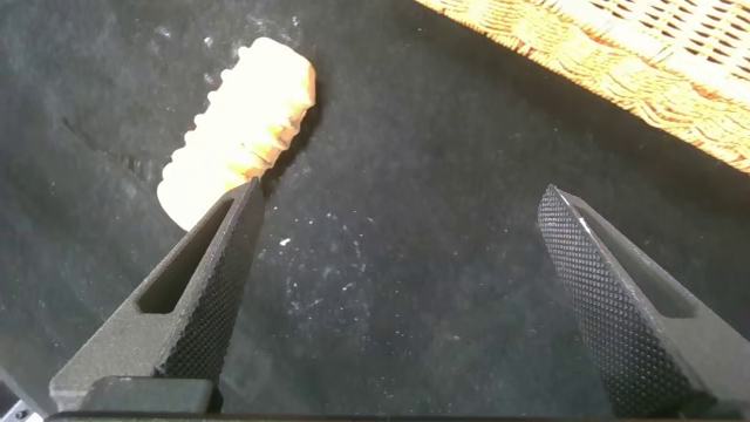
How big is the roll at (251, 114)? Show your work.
Physical size ≈ 15.1 cm
Endpoints: (181, 226), (292, 51)
Size in the image = √((292 - 181)² + (226 - 51)²) = 207 px
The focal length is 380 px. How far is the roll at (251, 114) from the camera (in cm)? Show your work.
Depth = focal length · physical size / size in the image = 380 · 15.1 / 207 = 27.7 cm
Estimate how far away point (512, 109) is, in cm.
24.2
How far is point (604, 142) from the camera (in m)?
0.23
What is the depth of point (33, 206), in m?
0.34
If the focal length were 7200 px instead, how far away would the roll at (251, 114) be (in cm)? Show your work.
Depth = focal length · physical size / size in the image = 7200 · 15.1 / 207 = 525.2 cm
